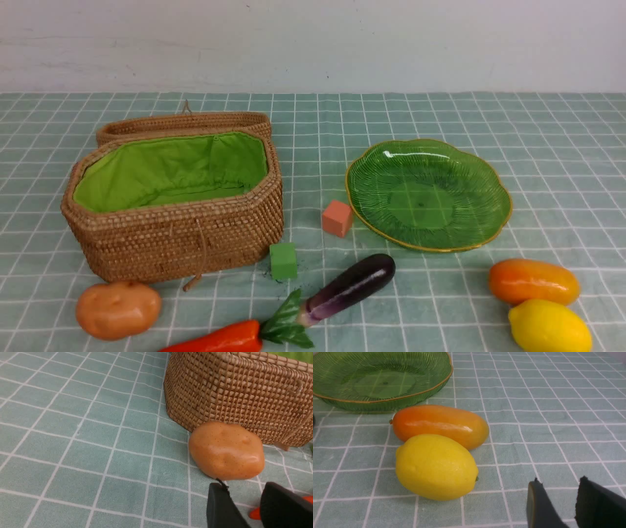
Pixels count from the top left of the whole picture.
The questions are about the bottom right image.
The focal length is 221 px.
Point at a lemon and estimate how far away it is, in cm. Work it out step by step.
Pixel: (435, 467)
Edges: (395, 457), (476, 477)
Size in the image = √((476 - 395)² + (477 - 457)²) = 83 px
Physical size ≈ 8.2 cm
Depth = focal length · physical size / size in the image = 221 · 8.2 / 83 = 21.8 cm
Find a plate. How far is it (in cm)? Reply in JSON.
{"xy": [386, 379], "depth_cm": 42.1}
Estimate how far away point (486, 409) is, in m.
0.38
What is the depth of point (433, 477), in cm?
20.2
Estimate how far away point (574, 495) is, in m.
0.26
